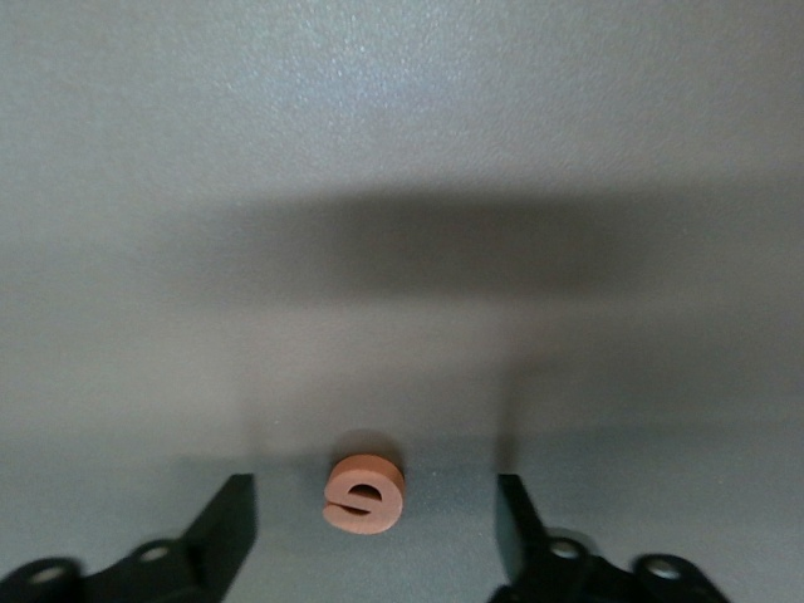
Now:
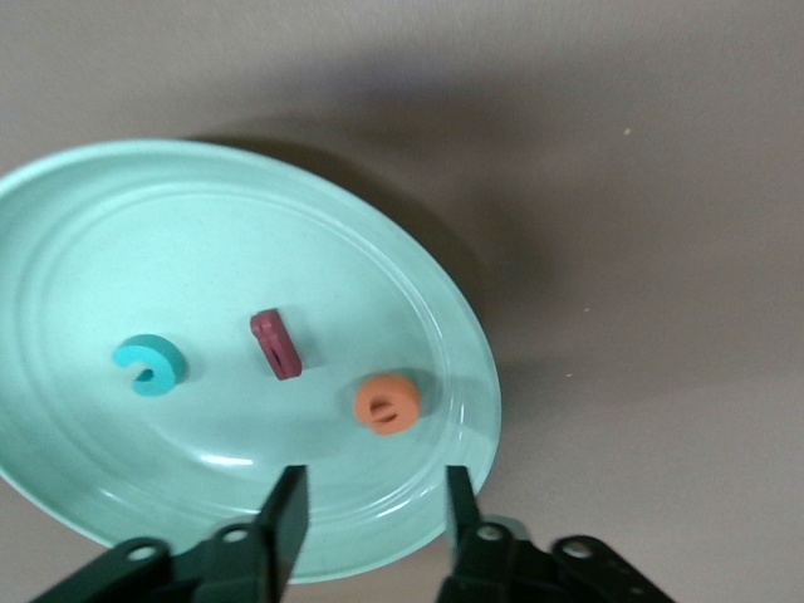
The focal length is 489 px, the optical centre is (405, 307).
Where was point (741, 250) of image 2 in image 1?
[21, 276]
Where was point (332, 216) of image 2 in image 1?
out of view
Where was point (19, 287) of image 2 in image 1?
out of view
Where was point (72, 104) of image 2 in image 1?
out of view
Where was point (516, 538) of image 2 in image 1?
on the gripper
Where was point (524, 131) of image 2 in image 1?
out of view
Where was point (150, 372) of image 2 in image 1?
out of view
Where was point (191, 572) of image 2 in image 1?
on the gripper
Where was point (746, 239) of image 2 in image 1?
[21, 263]
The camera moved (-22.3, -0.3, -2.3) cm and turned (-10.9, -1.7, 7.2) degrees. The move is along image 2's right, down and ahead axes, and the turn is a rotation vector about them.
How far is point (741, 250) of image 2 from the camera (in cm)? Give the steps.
Same point in image 1: (21, 276)
Lens distortion: small
Corrected for the turn = (21, 276) rotated by (10.9, 1.7, -7.2) degrees = (30, 231)
Parallax in x = 30 - 741 = -711 px
Pixels from centre = 30 - 405 = -375 px
Depth = (focal length * move right - pixels from centre * move ahead) / parallax = (489 * (-22.3) - (-375) * (-2.3)) / (-711) = (-10904.7 - 862.5) / (-711) = -11767.2 / (-711) = 16.6 cm
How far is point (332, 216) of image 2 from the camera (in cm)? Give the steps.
Same point in image 1: out of view, so can't triangulate
Depth ≈ 14.6 cm
